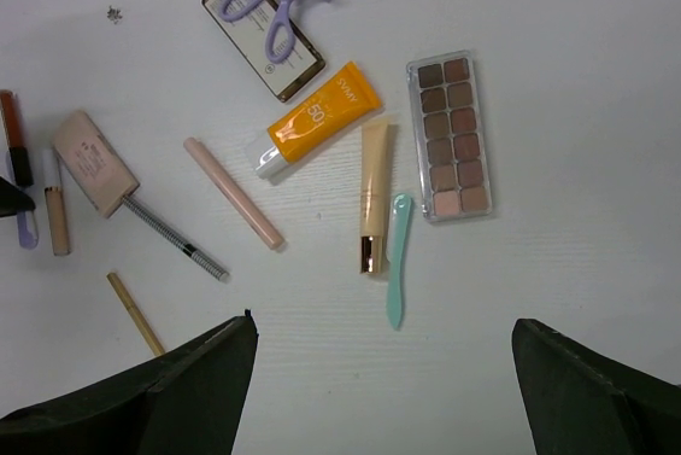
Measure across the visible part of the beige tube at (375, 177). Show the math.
True size ~ 12.2 cm
Endpoints: (375, 120), (375, 273)
Apparent size = 273 - 120 = 153 px
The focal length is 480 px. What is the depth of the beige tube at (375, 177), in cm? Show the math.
Distance from the camera = focal length * true size / apparent size = 480 * 12.2 / 153 = 38.3 cm
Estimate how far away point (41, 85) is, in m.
0.47
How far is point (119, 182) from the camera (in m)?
0.43
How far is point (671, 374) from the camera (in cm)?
31.9
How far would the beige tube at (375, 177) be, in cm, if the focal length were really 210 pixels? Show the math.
Distance from the camera = focal length * true size / apparent size = 210 * 12.2 / 153 = 16.7 cm
